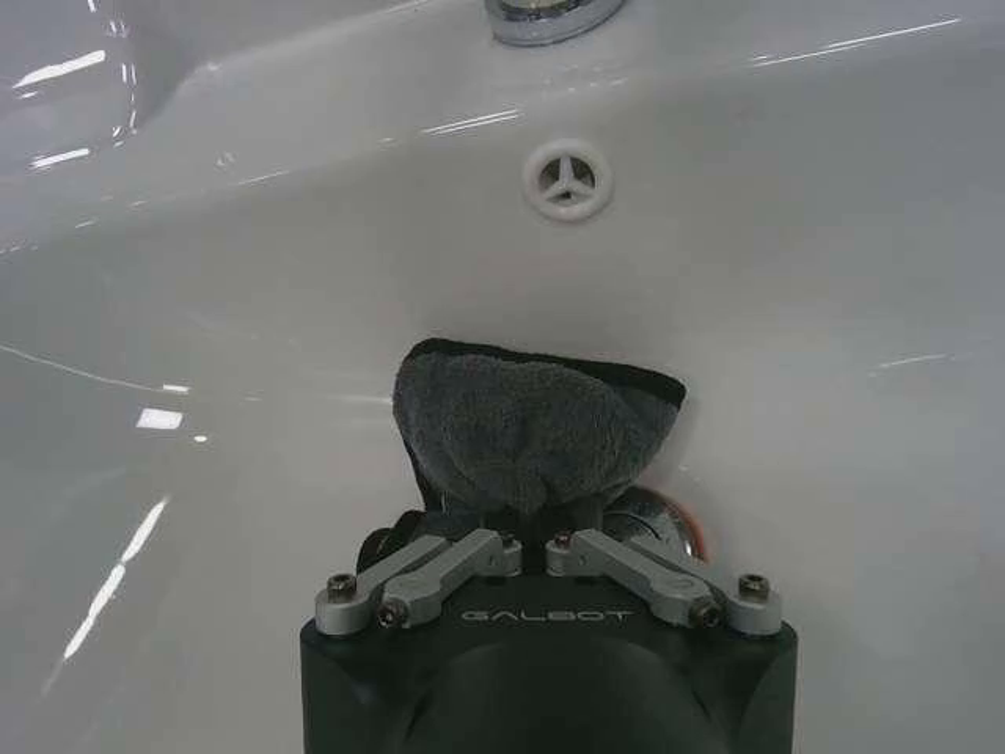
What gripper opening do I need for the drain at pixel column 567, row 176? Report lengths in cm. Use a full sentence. The width across the drain at pixel column 567, row 176 works out to 2.8 cm.
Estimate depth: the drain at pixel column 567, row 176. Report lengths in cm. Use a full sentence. From the viewpoint of this photo, the drain at pixel column 567, row 176 is 19.6 cm away.
